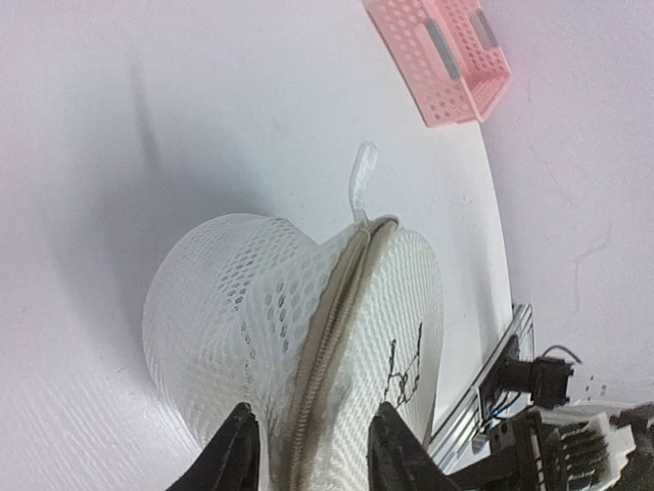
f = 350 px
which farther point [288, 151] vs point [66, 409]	point [288, 151]
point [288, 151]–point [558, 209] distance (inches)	22.3
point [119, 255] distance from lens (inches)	7.7
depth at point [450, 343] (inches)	18.0
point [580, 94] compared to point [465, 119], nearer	point [465, 119]
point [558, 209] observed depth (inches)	22.4
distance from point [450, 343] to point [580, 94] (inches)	19.7
